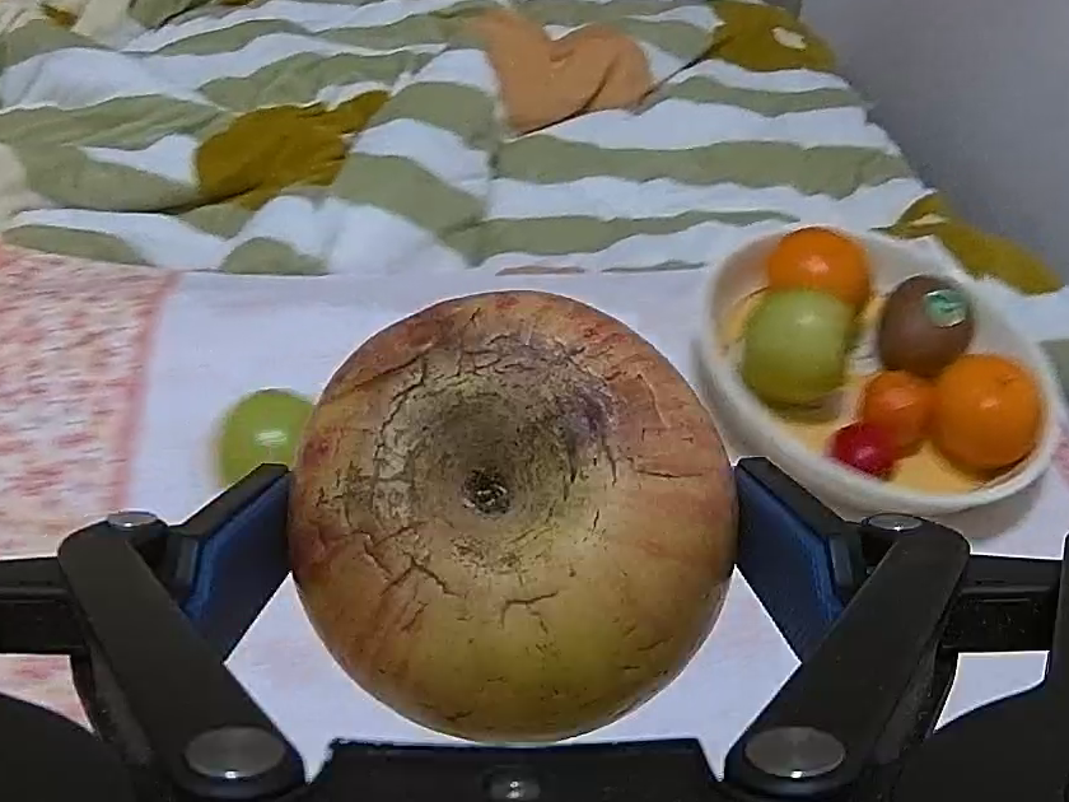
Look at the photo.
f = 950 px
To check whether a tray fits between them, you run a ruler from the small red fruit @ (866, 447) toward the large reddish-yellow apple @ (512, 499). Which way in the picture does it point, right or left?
left
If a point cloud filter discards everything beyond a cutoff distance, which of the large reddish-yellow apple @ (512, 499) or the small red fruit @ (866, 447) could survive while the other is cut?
the large reddish-yellow apple
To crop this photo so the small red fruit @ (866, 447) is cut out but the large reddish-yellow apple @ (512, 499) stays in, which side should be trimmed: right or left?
right
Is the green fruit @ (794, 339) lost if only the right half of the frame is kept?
no
